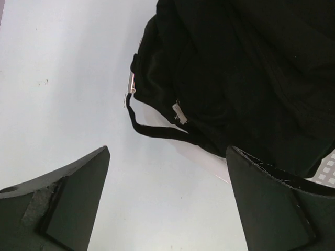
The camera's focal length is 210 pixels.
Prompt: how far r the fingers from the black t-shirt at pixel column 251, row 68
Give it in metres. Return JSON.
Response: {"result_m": 0.113}

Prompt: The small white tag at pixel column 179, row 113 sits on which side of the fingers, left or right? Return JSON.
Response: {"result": "right"}

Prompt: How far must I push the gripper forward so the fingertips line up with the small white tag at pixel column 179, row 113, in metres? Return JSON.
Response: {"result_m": 0.076}

